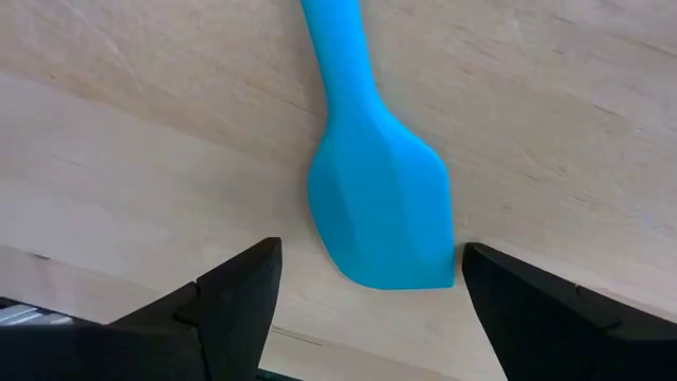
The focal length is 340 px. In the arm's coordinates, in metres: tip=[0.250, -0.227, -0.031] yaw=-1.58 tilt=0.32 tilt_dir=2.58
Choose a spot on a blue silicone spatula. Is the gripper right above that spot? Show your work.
Blue silicone spatula: at (378, 201)
Spot straight below the gripper: (372, 253)
Error right in the picture ~ 0.001 m
Error up in the picture ~ 0.021 m
Picture right, in the arm's axes = (cos(yaw), sin(yaw)) = (cos(-1.58), sin(-1.58)) = (-0.009, -1.000)
Picture up, in the arm's axes = (-sin(yaw), cos(yaw)) = (1.000, -0.009)
Move = error right * picture right + error up * picture up = 0.001 * (-0.009, -1.000) + 0.021 * (1.000, -0.009) = (0.021, -0.001) m
Goal = tip + move = (0.250, -0.227) + (0.021, -0.001) = (0.271, -0.228) m
Length of the move = sqrt(0.021**2 + (-0.001)**2) = 0.021 m
Lined up (within 0.02 m)? 0.021 >= 0.02, so no
